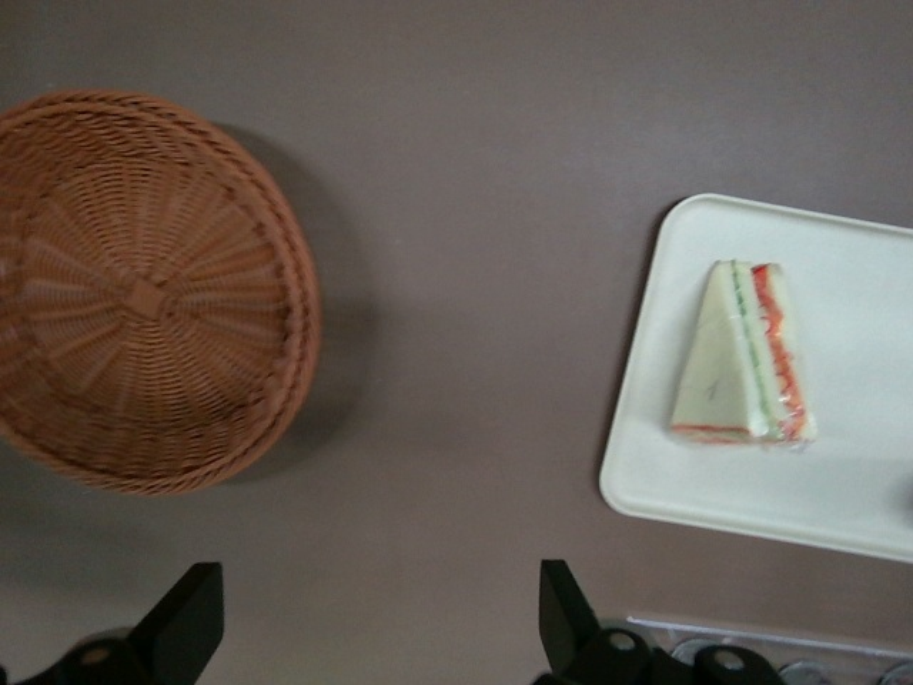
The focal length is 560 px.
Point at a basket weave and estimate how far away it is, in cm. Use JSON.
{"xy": [160, 307], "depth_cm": 43.6}
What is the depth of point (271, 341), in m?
0.438
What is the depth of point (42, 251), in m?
0.429
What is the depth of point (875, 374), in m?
0.439
